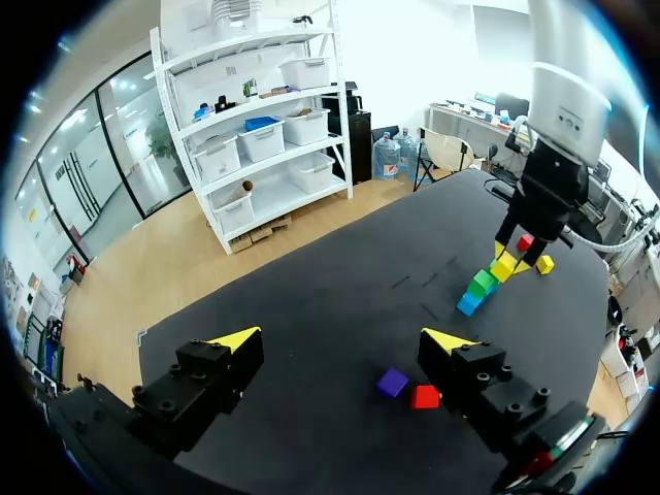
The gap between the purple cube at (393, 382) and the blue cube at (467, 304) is 0.150m.
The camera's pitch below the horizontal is 45 deg.
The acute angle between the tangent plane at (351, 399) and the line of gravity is 90 deg.
